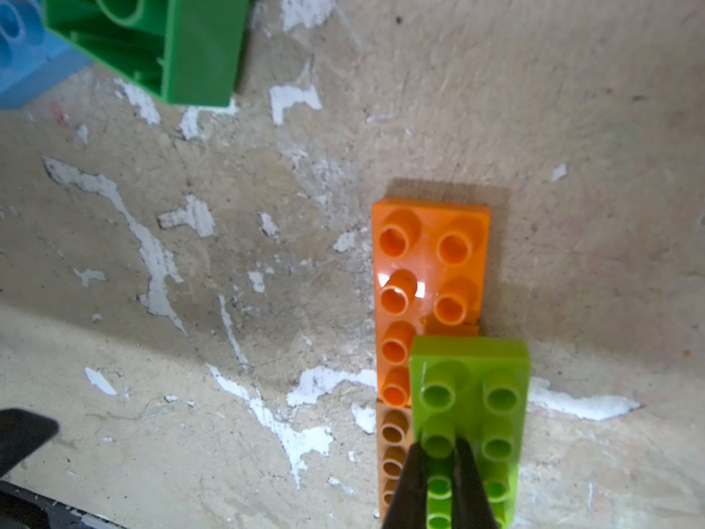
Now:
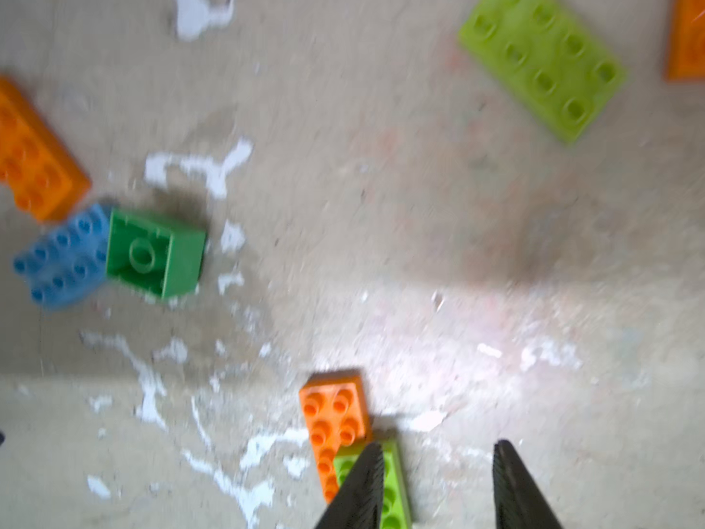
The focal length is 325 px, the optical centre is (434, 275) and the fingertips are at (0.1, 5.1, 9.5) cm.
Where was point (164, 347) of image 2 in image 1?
[177, 208]
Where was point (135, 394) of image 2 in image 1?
[137, 274]
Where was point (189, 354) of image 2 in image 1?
[217, 227]
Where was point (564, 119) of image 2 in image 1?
out of view
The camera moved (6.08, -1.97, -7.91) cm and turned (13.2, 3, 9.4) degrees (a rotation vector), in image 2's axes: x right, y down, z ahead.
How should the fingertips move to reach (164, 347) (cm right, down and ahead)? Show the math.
Same point in image 1: (177, 208)
Lens distortion: small, but non-square pixels can throw off triangulation
Depth by eye: about 18.6 cm
Right of the camera: about -15.5 cm
Down from the camera: about 3.9 cm
Offset = (right, down, depth) - fingertips = (-15.5, 3.9, 18.6) - (0.1, 5.1, 9.5) = (-15.6, -1.2, 9.1) cm
Would the fingertips close on that exact spot? no
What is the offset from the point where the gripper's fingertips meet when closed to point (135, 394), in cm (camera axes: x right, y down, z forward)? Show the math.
Same point in image 1: (137, 274)
Lens distortion: small
Corrected for the turn = (137, 274) rotated by (-13.2, -3, -9.4) degrees = (100, 408)
Disparity in x = 100 - 135 = -35 px
Pixels from centre = 100 - 434 = -334 px
Depth = (focal length * move right - pixels from centre * move ahead) / disparity = (325 * 6.08 - (-334) * (-7.91)) / (-35) = (1976 - 2641.94) / (-35) = -665.94 / (-35) = 19.0 cm
Right of the camera: about -17.6 cm
Down from the camera: about 6.5 cm
Offset = (right, down, depth) - fingertips = (-17.6, 6.5, 19.0) - (0.1, 5.1, 9.5) = (-17.7, 1.4, 9.5) cm
Would the fingertips close on that exact spot? no
